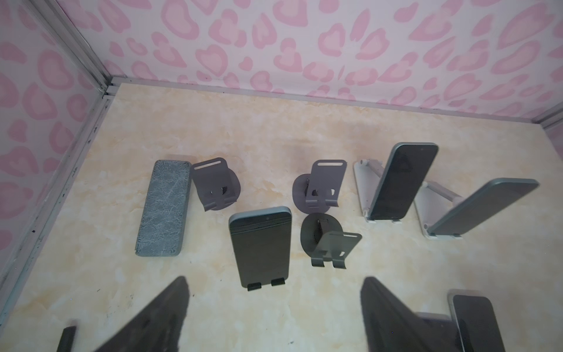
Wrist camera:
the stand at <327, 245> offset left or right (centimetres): right by 8.0
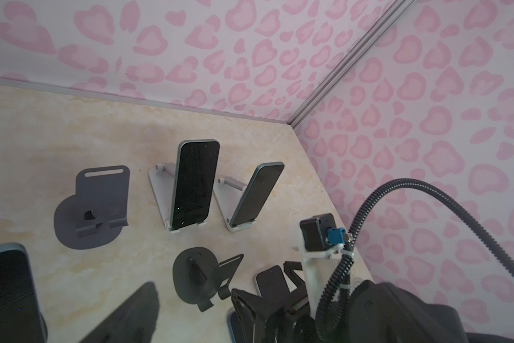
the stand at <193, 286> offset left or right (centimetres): left by 11.9
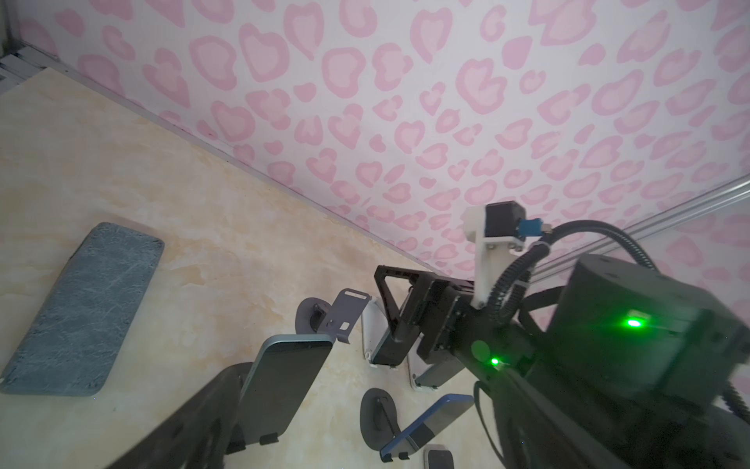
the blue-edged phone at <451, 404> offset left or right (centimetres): right by 11.2
